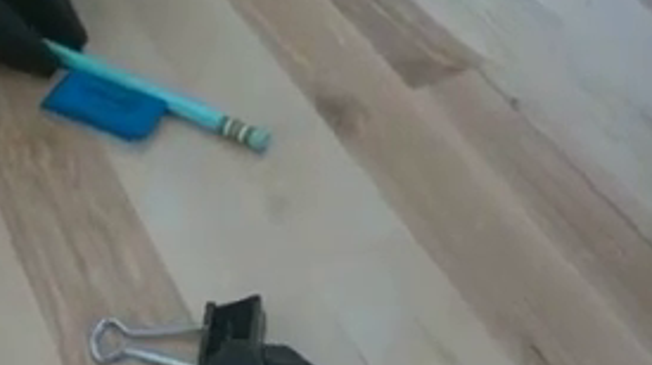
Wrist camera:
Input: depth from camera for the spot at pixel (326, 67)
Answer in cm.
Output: 34.3
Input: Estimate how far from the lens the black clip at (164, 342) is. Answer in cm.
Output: 24.7
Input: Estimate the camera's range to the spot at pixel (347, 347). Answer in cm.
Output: 25.7
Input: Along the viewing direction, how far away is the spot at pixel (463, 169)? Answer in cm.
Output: 31.5
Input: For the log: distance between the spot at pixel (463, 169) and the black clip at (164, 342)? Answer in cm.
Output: 13.8
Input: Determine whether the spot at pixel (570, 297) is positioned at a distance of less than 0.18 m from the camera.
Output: No
